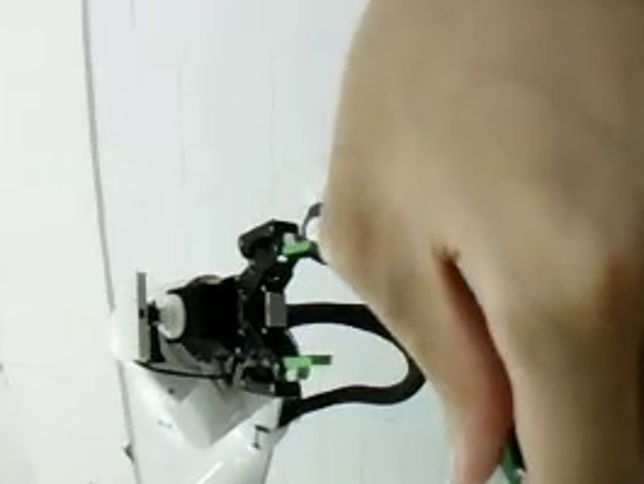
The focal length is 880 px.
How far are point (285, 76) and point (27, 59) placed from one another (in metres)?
1.02

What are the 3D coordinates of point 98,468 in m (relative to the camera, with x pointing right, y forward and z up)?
(-1.067, 3.903, -1.028)

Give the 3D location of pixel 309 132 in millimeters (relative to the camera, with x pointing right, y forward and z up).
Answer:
(-50, 3255, 411)

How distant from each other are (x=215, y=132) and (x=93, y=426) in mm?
1497

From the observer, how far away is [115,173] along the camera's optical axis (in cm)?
336.3

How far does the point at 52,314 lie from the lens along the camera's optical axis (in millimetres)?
3625

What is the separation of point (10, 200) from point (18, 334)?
0.61 m

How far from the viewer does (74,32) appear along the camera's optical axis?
3198mm

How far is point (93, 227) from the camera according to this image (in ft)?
11.38

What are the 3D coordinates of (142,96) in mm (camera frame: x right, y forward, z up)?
(-687, 3255, 563)

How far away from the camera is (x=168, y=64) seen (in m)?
3.21

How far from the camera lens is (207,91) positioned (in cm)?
323.5

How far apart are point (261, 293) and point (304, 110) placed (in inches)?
99.96

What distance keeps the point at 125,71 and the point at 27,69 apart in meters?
0.41

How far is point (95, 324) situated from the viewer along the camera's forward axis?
11.933 feet

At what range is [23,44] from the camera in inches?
126.93

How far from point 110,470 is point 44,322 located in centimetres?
79.2

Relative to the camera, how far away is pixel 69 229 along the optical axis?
3.48 metres
